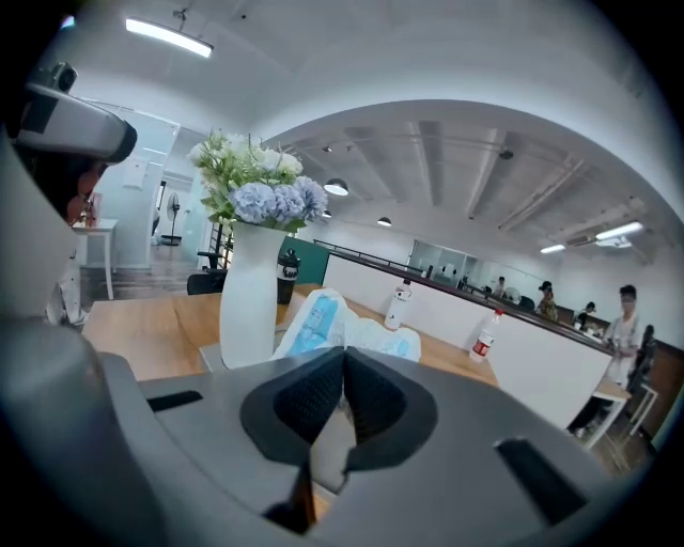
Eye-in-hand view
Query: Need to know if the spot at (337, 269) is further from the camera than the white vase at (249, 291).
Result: yes
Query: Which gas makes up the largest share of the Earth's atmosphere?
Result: Nitrogen makes up the largest share of the Earth's atmosphere.
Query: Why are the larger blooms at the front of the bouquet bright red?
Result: The larger blooms at the front are not bright red; they are bluish-purple.
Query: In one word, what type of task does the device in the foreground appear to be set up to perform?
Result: Grasping
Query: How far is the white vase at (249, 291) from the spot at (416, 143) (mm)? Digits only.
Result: 4104
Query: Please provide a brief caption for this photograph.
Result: Robotic gripper facing an office table
